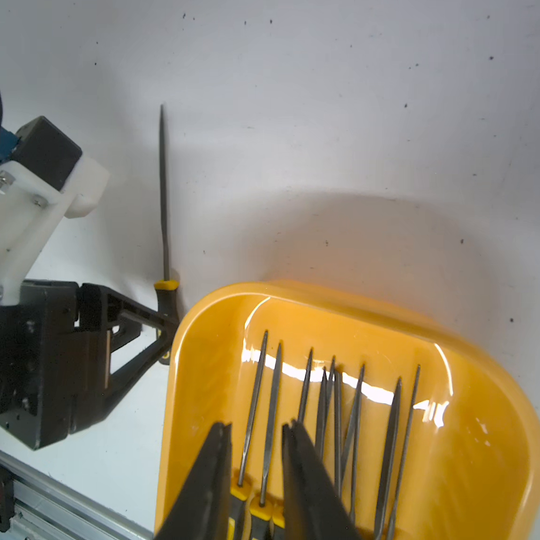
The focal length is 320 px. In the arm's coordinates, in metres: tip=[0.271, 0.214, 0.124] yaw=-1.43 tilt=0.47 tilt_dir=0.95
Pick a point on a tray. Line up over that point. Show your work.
Tray: at (481, 444)
Spot straight below the gripper: (315, 317)
Error right in the image ≈ 0.086 m
Error up in the image ≈ -0.040 m
Image right, in the arm's axes = (cos(yaw), sin(yaw)) = (cos(-1.43), sin(-1.43)) = (0.140, -0.990)
Image up, in the arm's axes = (-sin(yaw), cos(yaw)) = (0.990, 0.140)
Move = error right · image right + error up · image up = 0.086 · (0.140, -0.990) + (-0.040) · (0.990, 0.140) = (-0.028, -0.091) m
Goal = tip + move = (0.271, 0.214) + (-0.028, -0.091) = (0.243, 0.123) m
Length of the move = √((-0.028)² + (-0.091)²) = 0.095 m
Lined up to begin with (within 0.02 m)? 0.095 ≥ 0.02, so no
